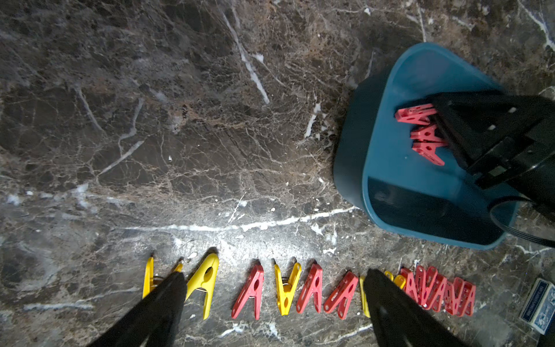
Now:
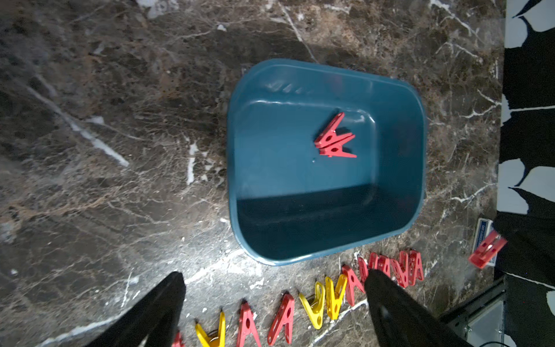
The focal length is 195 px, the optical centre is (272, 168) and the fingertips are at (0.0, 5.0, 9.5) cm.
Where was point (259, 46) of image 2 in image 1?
[391, 36]
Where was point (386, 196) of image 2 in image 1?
[461, 213]
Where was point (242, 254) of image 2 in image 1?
[326, 217]
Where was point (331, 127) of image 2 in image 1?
[433, 128]
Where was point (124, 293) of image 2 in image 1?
[233, 210]
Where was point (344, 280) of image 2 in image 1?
[401, 281]
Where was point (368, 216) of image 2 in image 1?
[439, 224]
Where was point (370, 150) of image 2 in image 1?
[456, 166]
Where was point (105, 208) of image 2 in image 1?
[242, 133]
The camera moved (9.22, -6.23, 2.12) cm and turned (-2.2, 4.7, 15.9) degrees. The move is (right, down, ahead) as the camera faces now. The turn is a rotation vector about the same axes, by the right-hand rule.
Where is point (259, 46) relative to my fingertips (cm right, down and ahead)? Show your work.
In image 1: (391, 36)
Lens distortion: small
With the camera's turn undone = (391, 36) rotated by (2.2, -4.7, -15.9) degrees = (333, 5)
Shift in x = 333 - 259 = 74 px
Pixels from centre = 333 - 272 = 61 px
Depth = (focal length · move right - pixels from centre · move ahead) / shift = (195 · 9.22 - 61 · 2.12) / 74 = (1797.9 - 129.32) / 74 = 1668.58 / 74 = 22.5 cm
Right of the camera ≈ -1.6 cm
Down from the camera ≈ -13.2 cm
Offset = (right, down, depth) - fingertips = (-1.6, -13.2, 22.5) - (0.0, 5.0, 9.5) = (-1.6, -18.2, 13.0) cm
Between the fingers? no
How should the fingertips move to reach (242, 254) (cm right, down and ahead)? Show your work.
In image 1: (326, 217)
Lens distortion: small
With the camera's turn undone = (326, 217) rotated by (2.2, -4.7, -15.9) degrees = (319, 194)
Shift in x = 319 - 242 = 77 px
Pixels from centre = 319 - 272 = 47 px
Depth = (focal length · move right - pixels from centre · move ahead) / shift = (195 · 9.22 - 47 · 2.12) / 77 = (1797.9 - 99.64) / 77 = 1698.26 / 77 = 22.1 cm
Right of the camera ≈ -3.4 cm
Down from the camera ≈ 9.1 cm
Offset = (right, down, depth) - fingertips = (-3.4, 9.1, 22.1) - (0.0, 5.0, 9.5) = (-3.4, 4.1, 12.6) cm
Between the fingers? no
